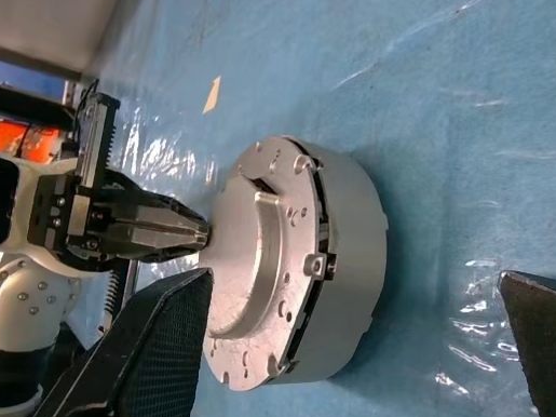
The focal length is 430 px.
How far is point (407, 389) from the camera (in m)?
0.139
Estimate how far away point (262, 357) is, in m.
0.142
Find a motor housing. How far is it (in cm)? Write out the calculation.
Position in the image: (349, 237)
Edges: (260, 385), (323, 148)
Apparent size = sqrt((323 - 260)^2 + (385 - 148)^2) = 245 px
Real size ≈ 8.3 cm
Depth = focal length * real size / apparent size = 430 * 8.3 / 245 = 14.6 cm
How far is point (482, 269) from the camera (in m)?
0.121
